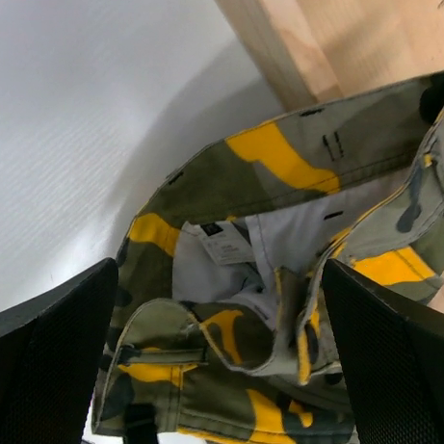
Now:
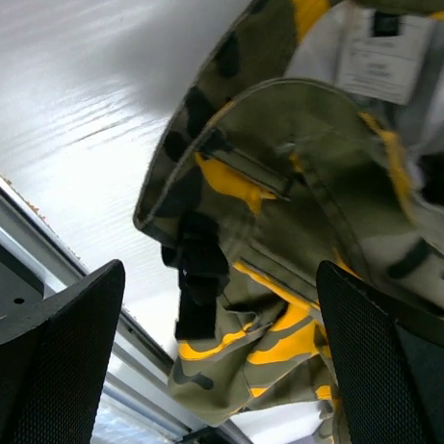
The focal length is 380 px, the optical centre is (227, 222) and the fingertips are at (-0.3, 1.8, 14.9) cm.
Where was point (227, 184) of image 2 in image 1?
[152, 374]
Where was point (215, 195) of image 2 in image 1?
[146, 385]
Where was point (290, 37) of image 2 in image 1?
[161, 258]
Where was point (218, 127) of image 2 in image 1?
[125, 344]
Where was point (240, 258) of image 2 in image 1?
[178, 425]
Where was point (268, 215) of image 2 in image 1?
[192, 382]
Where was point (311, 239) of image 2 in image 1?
[227, 390]
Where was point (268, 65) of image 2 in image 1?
[154, 282]
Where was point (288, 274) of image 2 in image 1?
[219, 425]
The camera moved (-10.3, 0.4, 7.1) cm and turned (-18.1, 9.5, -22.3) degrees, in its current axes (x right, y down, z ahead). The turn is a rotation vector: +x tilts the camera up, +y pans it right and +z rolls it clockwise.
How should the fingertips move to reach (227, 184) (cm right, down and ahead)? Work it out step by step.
Same point in image 1: (152, 374)
Lens distortion: small
Corrected for the turn = (152, 374) rotated by (18.1, -9.5, 22.3) degrees = (61, 203)
Disparity in x = 61 - 227 = -166 px
Pixels from centre = 61 - 227 = -166 px
Depth = (focal length * move right - pixels from centre * move ahead) / disparity = (380 * (-10.3) - (-166) * 7.1) / (-166) = (-3914 - (-1178.6)) / (-166) = -2735.4 / (-166) = 16.5 cm
Right of the camera = (x - centre x) * depth / focal length = (227 - 227) * 16.5 / 380 = 0.0 cm
Down from the camera = (y - centre y) * depth / focal length = (184 - 222) * 16.5 / 380 = -1.6 cm
From the fingertips = (right, down, depth) - fingertips = (0.0, -1.6, 16.5) - (-0.3, 1.8, 14.9) = (0.3, -3.4, 1.6) cm
Between the fingers? no
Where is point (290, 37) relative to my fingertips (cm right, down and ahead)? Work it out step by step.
Same point in image 1: (161, 258)
Lens distortion: small
Corrected for the turn = (161, 258) rotated by (18.1, -9.5, 22.3) degrees = (106, 95)
Disparity in x = 106 - 290 = -184 px
Pixels from centre = 106 - 227 = -121 px
Depth = (focal length * move right - pixels from centre * move ahead) / disparity = (380 * (-10.3) - (-121) * 7.1) / (-184) = (-3914 - (-859.1)) / (-184) = -3054.9 / (-184) = 16.6 cm
Right of the camera = (x - centre x) * depth / focal length = (290 - 227) * 16.6 / 380 = 2.8 cm
Down from the camera = (y - centre y) * depth / focal length = (37 - 222) * 16.6 / 380 = -8.1 cm
From the fingertips = (right, down, depth) - fingertips = (2.8, -8.1, 16.6) - (-0.3, 1.8, 14.9) = (3.1, -9.9, 1.7) cm
Between the fingers? no
